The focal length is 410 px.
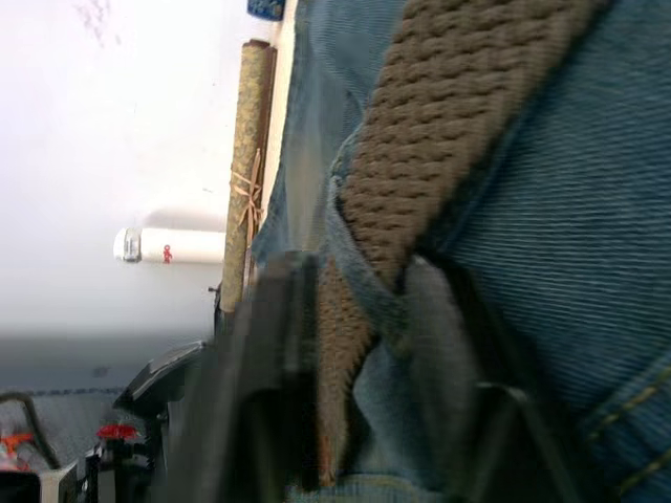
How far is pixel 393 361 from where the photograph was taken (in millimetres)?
96

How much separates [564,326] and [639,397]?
1.5 cm

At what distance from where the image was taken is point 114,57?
0.588m

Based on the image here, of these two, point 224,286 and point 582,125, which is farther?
point 224,286

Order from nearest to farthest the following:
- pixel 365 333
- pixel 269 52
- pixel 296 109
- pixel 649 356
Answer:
pixel 649 356
pixel 365 333
pixel 296 109
pixel 269 52

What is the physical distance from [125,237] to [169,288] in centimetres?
21.3

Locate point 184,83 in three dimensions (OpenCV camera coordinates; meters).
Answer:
(-0.231, -0.254, 0.629)

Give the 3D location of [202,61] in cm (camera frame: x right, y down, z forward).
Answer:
(-19.6, -28.0, 61.1)

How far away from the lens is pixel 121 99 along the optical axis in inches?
24.77

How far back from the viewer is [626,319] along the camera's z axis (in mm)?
68

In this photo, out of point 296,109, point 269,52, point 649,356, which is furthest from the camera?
point 269,52

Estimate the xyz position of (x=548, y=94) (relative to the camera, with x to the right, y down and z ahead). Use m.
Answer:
(0.038, -0.027, 0.073)

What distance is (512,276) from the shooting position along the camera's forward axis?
0.082 meters

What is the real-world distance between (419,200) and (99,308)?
3.323ft

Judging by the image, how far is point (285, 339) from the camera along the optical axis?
65 mm

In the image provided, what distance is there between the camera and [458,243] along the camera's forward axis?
0.292 ft

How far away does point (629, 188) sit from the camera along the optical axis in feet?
0.219

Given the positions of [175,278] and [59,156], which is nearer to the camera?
[59,156]

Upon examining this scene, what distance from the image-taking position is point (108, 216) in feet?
2.516

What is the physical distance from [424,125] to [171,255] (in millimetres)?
755

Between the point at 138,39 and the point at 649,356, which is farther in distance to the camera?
the point at 138,39

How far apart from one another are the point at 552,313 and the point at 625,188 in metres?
0.025

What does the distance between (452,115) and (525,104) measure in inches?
0.51
